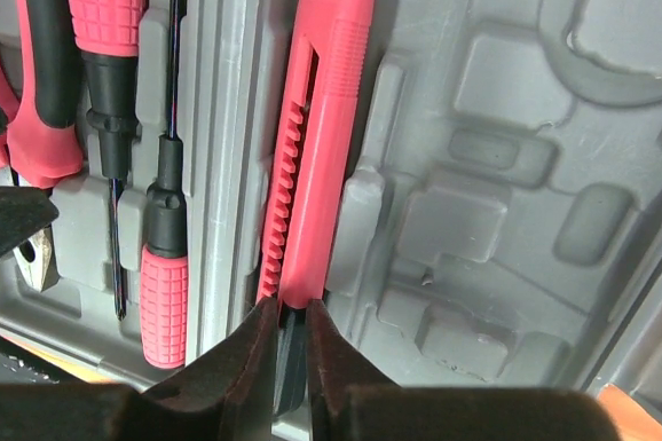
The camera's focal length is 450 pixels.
<question>How far must you still advance to be level with the thick pink-handled screwdriver located at (163, 294)?</question>
<answer>1.4 centimeters</answer>
<question>Is the grey plastic tool case located at (506, 257) positioned less than 10 centimeters from the arm's fingertips? Yes or no?</question>
<answer>yes</answer>
<question>aim check on the thick pink-handled screwdriver located at (163, 294), tolerance 2.7 centimeters
Yes or no?</question>
<answer>no</answer>
